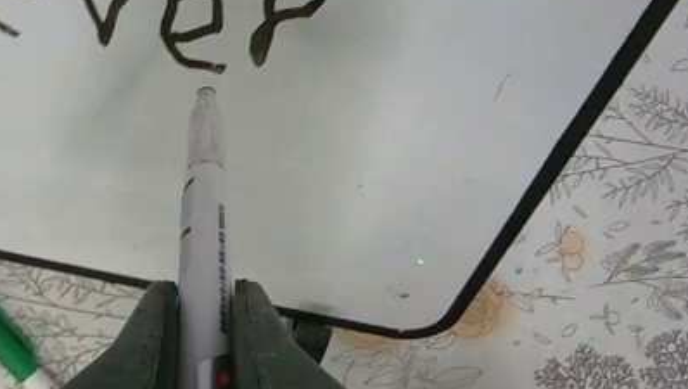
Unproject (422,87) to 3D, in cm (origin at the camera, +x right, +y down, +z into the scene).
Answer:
(2.1, -3.1, 22.3)

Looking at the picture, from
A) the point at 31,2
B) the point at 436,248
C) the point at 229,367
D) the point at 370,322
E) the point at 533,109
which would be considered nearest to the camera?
the point at 229,367

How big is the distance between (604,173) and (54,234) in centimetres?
23.3

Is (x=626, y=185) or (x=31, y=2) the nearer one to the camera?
(x=31, y=2)

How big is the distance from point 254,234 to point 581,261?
153 millimetres

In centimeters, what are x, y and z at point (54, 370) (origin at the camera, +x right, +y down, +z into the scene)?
(-12.3, 7.5, 30.0)

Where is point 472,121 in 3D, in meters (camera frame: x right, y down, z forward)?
(0.037, -0.022, 0.233)

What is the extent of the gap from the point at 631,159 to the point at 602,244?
3.9 centimetres

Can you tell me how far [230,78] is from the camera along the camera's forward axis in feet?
0.715

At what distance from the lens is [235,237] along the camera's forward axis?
26.8 cm

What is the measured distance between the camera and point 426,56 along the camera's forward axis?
21.5 cm

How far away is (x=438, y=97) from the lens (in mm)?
225

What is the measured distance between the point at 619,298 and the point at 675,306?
2.4 centimetres

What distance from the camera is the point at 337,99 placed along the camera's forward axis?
0.737ft

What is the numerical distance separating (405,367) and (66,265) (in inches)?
5.86

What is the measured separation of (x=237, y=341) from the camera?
0.109 m

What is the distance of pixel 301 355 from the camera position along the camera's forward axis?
10.1 cm

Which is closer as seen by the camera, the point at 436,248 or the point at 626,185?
the point at 436,248

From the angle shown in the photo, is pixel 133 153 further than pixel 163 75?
Yes

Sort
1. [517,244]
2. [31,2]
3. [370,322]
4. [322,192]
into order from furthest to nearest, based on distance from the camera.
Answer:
1. [517,244]
2. [370,322]
3. [322,192]
4. [31,2]

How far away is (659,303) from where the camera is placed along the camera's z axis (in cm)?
34.8

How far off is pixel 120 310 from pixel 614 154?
0.223m

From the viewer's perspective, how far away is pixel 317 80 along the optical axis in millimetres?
220
